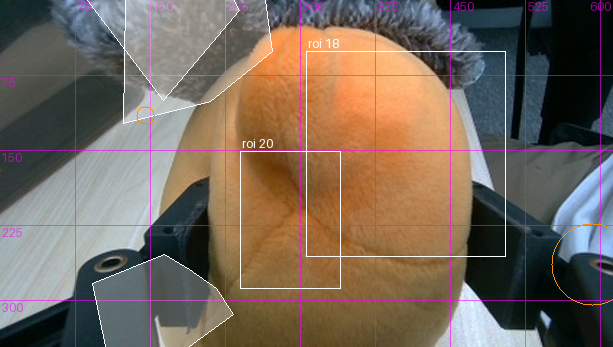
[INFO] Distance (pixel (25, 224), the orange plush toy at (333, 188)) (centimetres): 28.7
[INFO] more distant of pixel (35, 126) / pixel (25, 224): pixel (35, 126)
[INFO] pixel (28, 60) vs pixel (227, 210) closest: pixel (227, 210)
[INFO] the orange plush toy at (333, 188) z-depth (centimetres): 5.9
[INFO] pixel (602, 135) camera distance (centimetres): 37.7
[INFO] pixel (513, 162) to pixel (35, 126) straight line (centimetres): 46.6
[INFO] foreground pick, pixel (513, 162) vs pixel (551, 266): pixel (551, 266)
